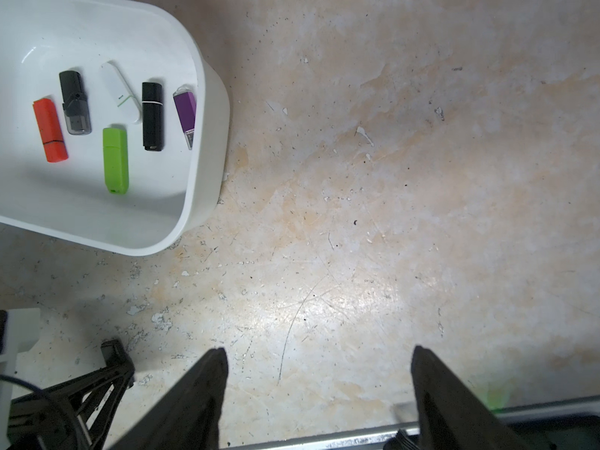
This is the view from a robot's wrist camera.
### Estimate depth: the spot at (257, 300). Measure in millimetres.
256 mm

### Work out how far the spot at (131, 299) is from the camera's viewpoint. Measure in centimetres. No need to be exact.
28 cm

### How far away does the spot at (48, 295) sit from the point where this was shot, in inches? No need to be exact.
12 in

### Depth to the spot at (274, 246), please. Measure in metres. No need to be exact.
0.25 m

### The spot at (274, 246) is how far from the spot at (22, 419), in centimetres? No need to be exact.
22 cm

